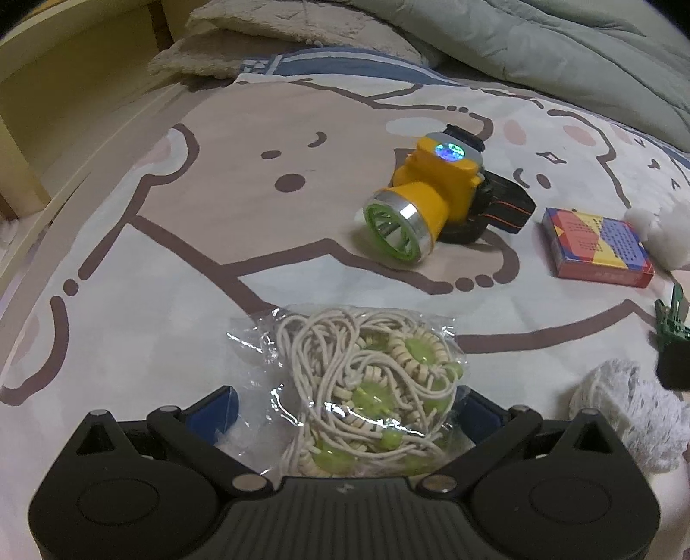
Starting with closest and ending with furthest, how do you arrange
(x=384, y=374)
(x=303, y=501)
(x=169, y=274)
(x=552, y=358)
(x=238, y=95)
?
1. (x=303, y=501)
2. (x=384, y=374)
3. (x=552, y=358)
4. (x=169, y=274)
5. (x=238, y=95)

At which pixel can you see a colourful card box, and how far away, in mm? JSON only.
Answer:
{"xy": [597, 245], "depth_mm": 180}

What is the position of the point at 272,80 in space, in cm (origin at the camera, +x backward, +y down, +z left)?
(-36.1, -33.5, 10.4)

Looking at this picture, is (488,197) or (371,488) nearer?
(371,488)

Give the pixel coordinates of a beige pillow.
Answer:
(267, 43)

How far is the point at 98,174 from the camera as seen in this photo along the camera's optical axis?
304mm

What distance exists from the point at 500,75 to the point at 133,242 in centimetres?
63.3

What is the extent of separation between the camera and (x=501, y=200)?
19.2 cm

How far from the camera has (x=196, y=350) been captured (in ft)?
0.517

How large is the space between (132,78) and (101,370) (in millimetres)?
824

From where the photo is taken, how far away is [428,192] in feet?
0.600

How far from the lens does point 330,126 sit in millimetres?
302

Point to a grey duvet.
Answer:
(538,38)

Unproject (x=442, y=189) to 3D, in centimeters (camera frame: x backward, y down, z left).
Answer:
(-18.4, -7.9, -6.0)

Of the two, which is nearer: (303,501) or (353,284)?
(303,501)

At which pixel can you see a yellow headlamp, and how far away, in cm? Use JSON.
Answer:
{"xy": [426, 202], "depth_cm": 18.0}

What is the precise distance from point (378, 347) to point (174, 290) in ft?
0.421

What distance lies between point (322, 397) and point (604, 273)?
210 millimetres

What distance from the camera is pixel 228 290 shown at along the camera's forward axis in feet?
0.591

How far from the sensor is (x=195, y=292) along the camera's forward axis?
0.583ft

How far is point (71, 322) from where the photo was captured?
0.158m
